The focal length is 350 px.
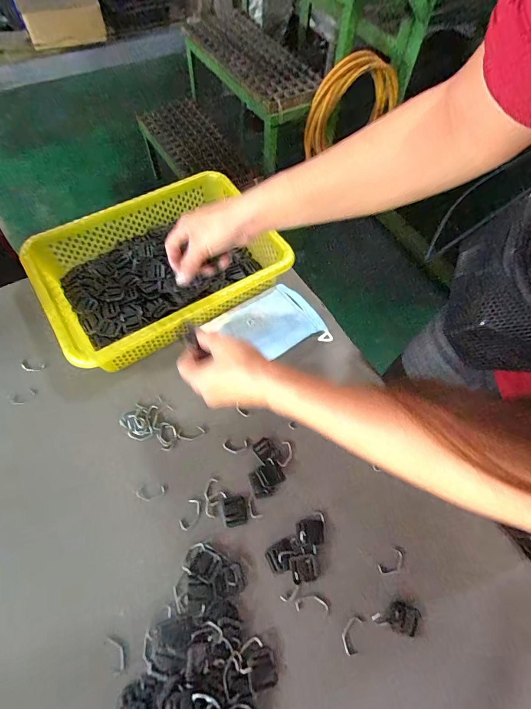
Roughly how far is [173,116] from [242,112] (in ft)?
1.114

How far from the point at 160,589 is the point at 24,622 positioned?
0.151m

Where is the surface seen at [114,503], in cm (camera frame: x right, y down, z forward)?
(-19.5, 19.3, 44.9)

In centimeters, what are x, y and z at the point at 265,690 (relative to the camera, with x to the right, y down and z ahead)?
(0.0, 35.4, 36.6)

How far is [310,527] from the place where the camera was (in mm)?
441

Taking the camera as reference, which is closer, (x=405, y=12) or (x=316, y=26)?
(x=405, y=12)

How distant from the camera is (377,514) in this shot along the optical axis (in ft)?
1.481

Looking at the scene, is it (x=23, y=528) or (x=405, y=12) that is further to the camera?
(x=405, y=12)

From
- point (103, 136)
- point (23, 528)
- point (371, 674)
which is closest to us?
point (371, 674)

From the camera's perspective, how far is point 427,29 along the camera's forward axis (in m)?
1.097

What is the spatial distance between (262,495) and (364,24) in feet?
4.414

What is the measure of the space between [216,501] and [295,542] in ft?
0.367

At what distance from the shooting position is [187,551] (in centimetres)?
42.4

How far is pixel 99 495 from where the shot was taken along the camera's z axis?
454 millimetres

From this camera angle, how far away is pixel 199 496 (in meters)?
0.454

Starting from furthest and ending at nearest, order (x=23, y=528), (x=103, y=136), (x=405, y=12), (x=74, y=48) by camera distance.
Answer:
(x=74, y=48) > (x=103, y=136) > (x=405, y=12) > (x=23, y=528)

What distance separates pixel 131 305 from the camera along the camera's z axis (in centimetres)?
55.3

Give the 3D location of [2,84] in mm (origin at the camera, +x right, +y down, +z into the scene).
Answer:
(-1490, -1527, 1970)

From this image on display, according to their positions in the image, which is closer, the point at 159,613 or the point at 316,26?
the point at 159,613

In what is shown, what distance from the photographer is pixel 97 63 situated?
1955 mm

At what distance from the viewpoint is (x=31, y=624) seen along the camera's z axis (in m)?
0.390

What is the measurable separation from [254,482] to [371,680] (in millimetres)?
240

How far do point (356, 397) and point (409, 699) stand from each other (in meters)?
0.362
